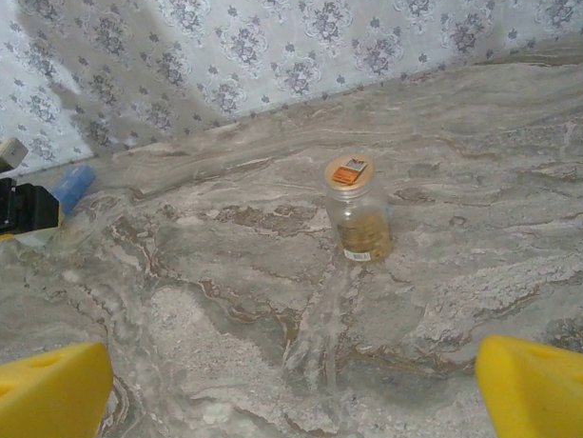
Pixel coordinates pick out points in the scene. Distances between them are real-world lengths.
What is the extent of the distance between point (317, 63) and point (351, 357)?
1.326 ft

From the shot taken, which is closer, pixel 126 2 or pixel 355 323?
pixel 355 323

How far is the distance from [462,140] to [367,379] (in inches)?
10.91

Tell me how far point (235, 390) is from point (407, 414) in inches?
5.12

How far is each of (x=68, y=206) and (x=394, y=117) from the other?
47.3 centimetres

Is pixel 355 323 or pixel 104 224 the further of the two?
pixel 104 224

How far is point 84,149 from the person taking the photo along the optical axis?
0.640 meters

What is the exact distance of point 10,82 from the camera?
0.551m

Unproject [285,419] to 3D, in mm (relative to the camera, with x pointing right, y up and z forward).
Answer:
(-4, -145, 267)

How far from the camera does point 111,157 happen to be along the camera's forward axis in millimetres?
616

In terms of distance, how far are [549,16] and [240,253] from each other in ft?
1.616

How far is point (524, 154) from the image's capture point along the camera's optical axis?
367mm

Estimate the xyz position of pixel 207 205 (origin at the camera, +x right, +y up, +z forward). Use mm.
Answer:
(-103, 17, 458)

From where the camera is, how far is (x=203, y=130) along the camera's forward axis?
0.586 meters

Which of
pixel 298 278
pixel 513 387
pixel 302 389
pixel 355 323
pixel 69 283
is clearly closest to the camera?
pixel 513 387

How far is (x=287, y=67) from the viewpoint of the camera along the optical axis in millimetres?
528

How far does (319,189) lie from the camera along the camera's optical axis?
419 mm

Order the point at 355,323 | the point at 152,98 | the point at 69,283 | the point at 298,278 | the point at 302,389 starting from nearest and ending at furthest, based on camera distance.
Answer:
the point at 302,389 < the point at 355,323 < the point at 298,278 < the point at 69,283 < the point at 152,98

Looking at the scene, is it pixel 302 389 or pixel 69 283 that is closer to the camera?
pixel 302 389

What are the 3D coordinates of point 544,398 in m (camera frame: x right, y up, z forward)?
(0.049, -0.035, 0.071)

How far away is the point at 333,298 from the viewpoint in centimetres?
32.2

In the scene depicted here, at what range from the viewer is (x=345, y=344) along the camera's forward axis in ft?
0.959

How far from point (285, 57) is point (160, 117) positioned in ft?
0.735
